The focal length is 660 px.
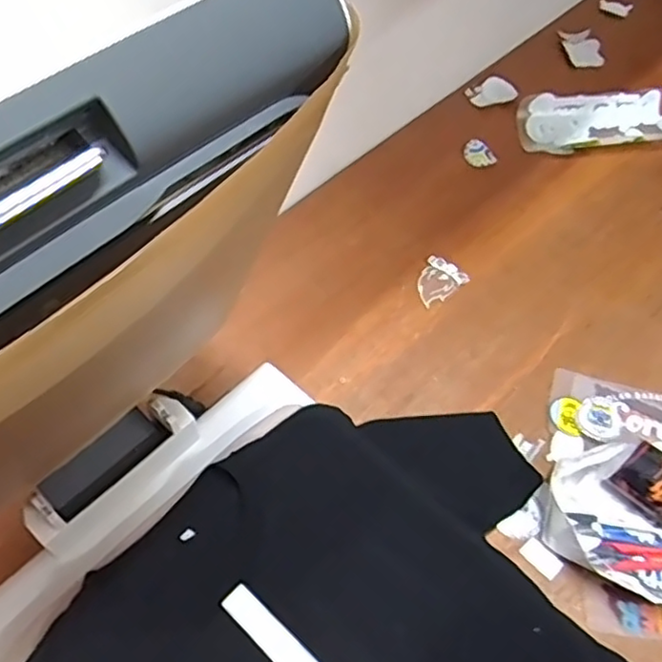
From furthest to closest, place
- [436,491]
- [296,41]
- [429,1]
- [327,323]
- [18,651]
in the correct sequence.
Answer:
[429,1], [327,323], [436,491], [18,651], [296,41]

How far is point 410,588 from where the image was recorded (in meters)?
0.604

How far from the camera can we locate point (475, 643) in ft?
1.917

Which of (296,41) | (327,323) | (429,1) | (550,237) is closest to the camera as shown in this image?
(296,41)

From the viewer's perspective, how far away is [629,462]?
0.743 metres

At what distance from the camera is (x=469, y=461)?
789mm

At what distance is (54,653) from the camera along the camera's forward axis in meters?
0.554

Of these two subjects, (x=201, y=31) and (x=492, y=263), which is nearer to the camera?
(x=201, y=31)

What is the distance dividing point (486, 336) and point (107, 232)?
0.681 m

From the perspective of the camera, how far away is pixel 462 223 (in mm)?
1024

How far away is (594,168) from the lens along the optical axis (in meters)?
1.073

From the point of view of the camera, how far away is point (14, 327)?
29.7cm

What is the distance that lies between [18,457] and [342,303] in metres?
0.465

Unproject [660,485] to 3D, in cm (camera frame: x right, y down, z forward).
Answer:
(36.8, 17.4, 73.1)

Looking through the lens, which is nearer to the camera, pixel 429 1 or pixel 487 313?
pixel 487 313

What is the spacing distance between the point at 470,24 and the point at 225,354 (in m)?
0.759

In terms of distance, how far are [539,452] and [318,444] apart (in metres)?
0.310

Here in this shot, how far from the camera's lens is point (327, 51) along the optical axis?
14.42 inches

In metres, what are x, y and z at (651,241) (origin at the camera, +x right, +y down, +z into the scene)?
(0.489, -0.134, 1.019)

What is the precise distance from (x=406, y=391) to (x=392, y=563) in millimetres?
275

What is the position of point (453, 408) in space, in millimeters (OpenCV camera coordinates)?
(156, 101, 835)

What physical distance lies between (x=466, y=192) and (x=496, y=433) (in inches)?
16.40

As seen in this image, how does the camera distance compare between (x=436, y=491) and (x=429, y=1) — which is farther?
(x=429, y=1)
